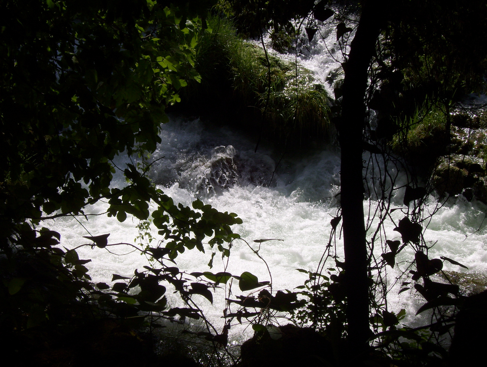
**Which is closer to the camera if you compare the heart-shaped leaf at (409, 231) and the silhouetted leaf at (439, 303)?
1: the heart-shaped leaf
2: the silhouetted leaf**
2

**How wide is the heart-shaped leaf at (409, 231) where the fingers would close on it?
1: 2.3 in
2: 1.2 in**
1

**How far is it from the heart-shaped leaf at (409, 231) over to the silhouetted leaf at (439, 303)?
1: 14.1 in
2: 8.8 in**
2

